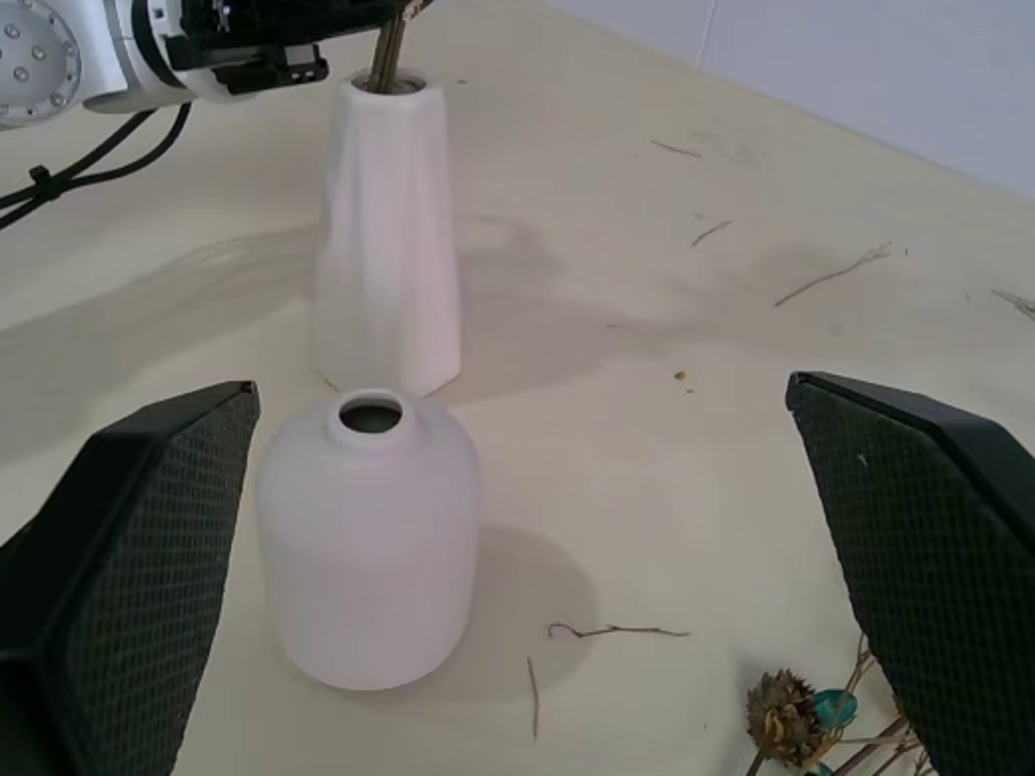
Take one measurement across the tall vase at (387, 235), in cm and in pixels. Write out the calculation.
Actual size ≈ 5.5 cm
Edges: (326, 235), (451, 235)
Size in the image = 451 - 326 = 125 px
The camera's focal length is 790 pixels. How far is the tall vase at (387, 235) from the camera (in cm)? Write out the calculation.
Distance from the camera = focal length * actual size / size in the image = 790 * 5.5 / 125 = 34.8 cm
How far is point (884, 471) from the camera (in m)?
0.081
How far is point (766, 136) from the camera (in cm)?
68.7
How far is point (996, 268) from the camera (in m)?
0.535
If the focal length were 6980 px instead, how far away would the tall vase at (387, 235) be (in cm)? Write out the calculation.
Distance from the camera = focal length * actual size / size in the image = 6980 * 5.5 / 125 = 307.1 cm
